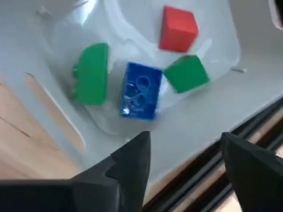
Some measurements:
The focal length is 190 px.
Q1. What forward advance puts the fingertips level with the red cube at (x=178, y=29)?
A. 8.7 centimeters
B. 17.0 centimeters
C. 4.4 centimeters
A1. A.

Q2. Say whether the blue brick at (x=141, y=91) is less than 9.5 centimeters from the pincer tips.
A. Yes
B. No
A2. A.

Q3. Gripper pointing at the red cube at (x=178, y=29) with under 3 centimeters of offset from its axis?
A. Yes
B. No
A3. B.

